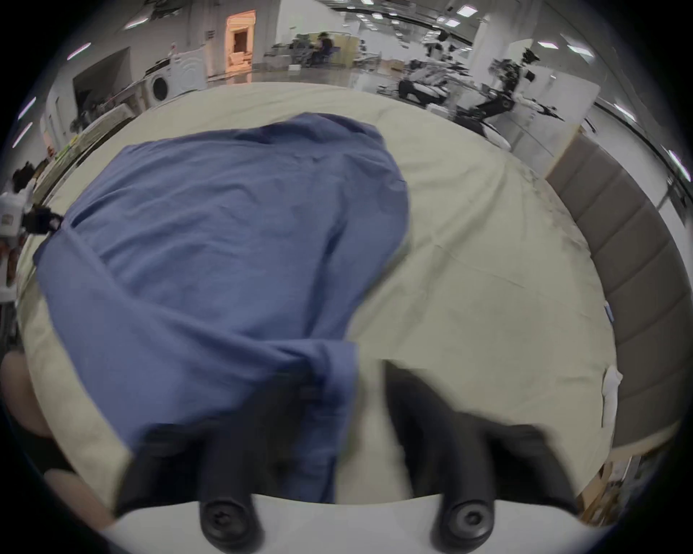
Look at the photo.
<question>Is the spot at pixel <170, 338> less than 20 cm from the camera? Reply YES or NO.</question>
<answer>YES</answer>
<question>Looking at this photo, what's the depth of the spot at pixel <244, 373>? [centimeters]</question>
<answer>approximately 9.1 cm</answer>
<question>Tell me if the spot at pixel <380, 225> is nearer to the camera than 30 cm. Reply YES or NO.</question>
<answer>YES</answer>
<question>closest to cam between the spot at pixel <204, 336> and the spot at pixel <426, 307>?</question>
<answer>the spot at pixel <204, 336></answer>
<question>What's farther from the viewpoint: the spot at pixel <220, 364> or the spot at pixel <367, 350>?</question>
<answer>the spot at pixel <367, 350></answer>
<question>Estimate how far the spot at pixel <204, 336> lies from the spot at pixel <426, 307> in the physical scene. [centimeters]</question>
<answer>approximately 15.6 cm</answer>
